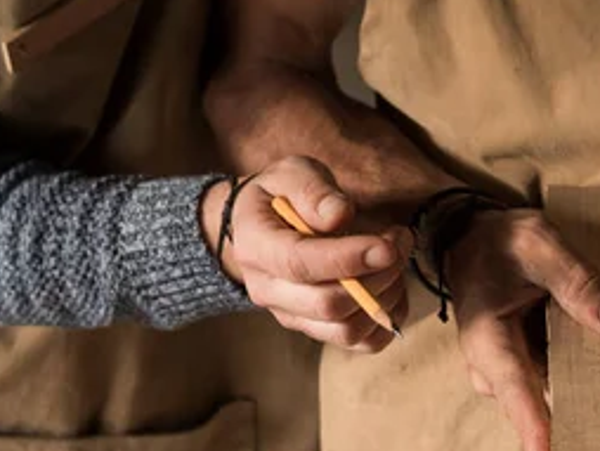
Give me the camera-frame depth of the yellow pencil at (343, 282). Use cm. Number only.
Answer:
107.0
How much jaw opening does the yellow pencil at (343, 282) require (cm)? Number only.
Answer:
0.7
